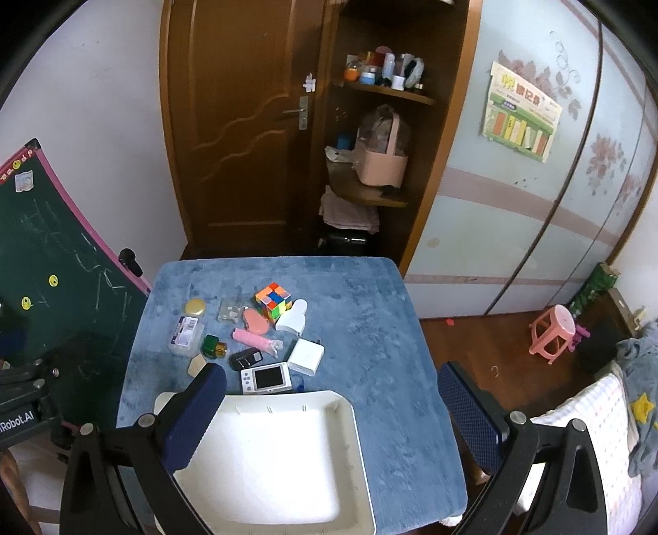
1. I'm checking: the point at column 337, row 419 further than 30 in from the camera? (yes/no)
No.
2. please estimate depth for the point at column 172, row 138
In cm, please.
100.3 cm.
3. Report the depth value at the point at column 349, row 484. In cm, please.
32.3 cm.
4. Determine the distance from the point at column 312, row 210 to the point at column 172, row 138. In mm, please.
968 mm.
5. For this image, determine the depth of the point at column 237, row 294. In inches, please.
22.2 in.
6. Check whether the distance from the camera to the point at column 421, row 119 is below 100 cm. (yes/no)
Yes.
